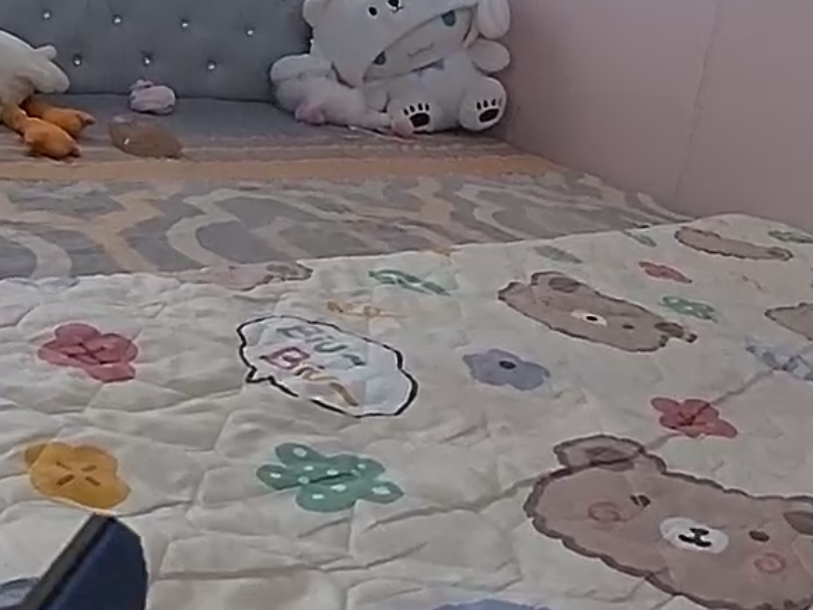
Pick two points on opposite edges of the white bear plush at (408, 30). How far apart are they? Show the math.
Real size ≈ 56.7 cm
Edge pixels: (308, 30), (508, 30)
Apparent size = 508 − 308 = 200 px
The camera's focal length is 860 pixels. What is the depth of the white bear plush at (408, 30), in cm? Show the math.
Distance from the camera = focal length × real size / apparent size = 860 × 56.7 / 200 = 243.8 cm
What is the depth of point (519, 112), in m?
2.501
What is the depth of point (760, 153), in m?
1.979
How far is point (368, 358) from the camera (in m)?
0.761
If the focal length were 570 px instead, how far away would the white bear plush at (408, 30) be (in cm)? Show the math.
Distance from the camera = focal length × real size / apparent size = 570 × 56.7 / 200 = 161.6 cm
